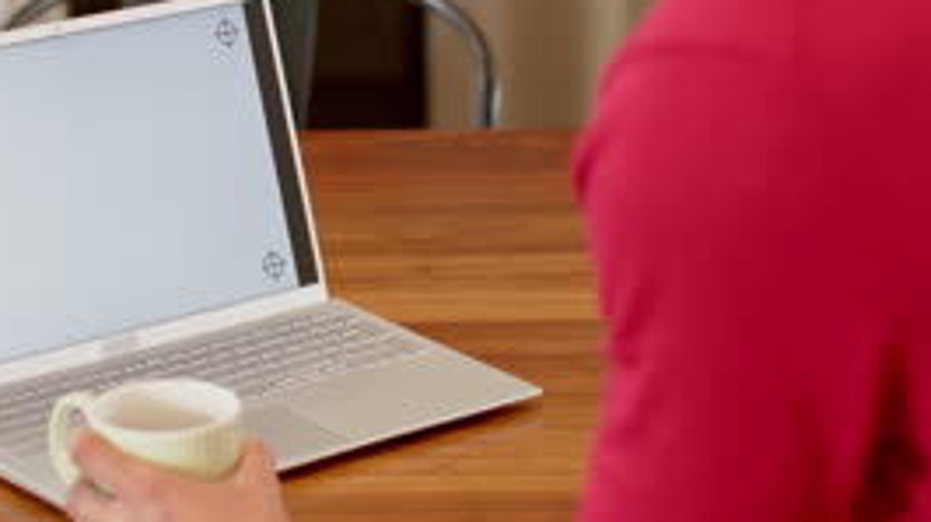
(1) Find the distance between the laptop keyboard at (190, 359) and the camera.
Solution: 284.6 centimeters
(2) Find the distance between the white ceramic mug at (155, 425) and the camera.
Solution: 257.8 centimeters
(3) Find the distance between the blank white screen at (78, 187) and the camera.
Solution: 284.6 centimeters
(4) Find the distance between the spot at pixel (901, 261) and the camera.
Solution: 214.8 centimeters
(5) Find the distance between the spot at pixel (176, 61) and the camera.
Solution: 289.3 centimeters
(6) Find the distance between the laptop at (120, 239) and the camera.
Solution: 285.5 centimeters
